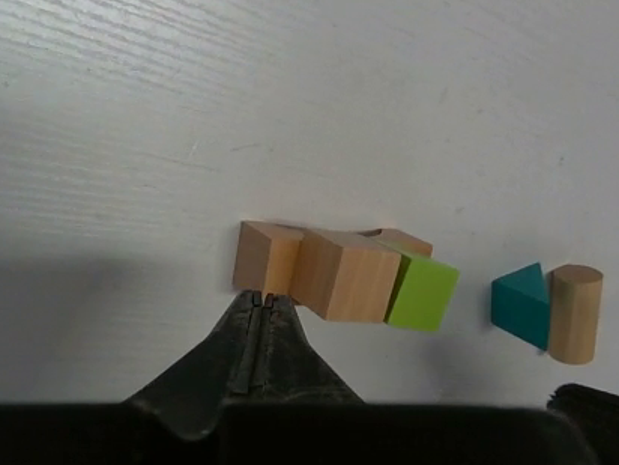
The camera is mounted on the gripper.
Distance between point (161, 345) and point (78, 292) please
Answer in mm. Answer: 38 millimeters
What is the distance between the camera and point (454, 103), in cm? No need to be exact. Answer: 26 centimeters
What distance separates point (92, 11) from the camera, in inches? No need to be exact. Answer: 7 inches
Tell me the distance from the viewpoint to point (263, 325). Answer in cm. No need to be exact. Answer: 12 centimeters
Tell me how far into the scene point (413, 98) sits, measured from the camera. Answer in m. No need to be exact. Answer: 0.25 meters
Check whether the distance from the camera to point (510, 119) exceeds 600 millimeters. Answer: Nope
